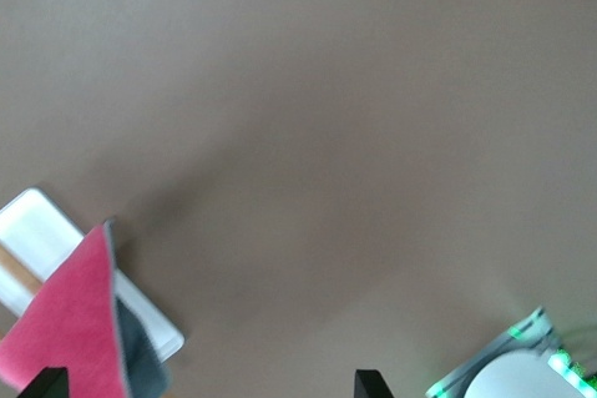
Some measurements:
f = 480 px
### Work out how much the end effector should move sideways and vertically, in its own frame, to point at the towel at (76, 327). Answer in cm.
left 10.8 cm, down 4.5 cm

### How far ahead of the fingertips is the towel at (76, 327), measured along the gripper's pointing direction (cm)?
16.9 cm

